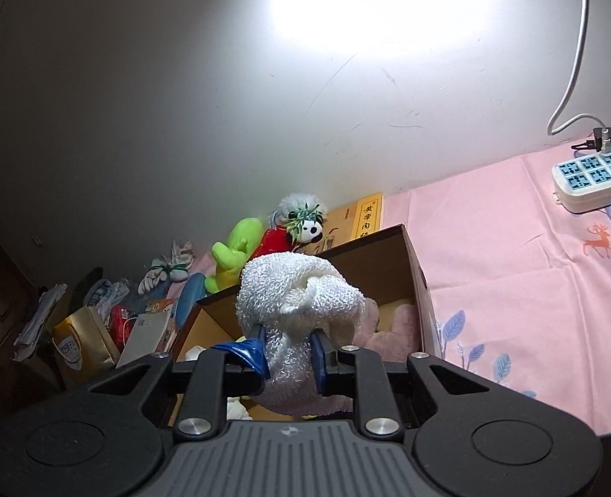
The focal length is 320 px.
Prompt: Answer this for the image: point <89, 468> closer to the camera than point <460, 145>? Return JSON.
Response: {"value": true}

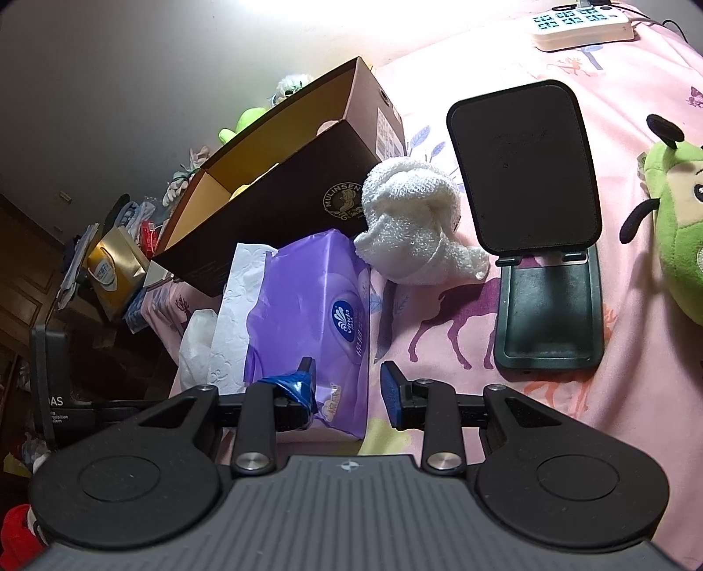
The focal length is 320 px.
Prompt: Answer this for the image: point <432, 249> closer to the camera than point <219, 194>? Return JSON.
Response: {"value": true}

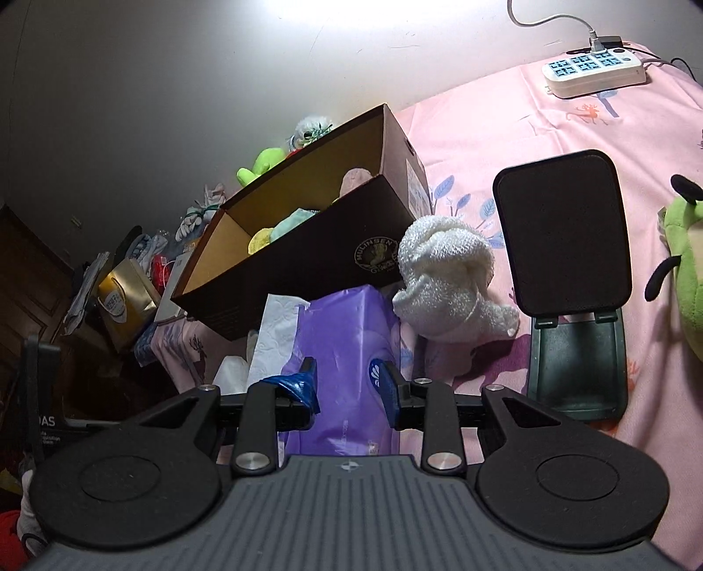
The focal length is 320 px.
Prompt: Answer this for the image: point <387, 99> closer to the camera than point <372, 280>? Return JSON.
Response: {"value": false}

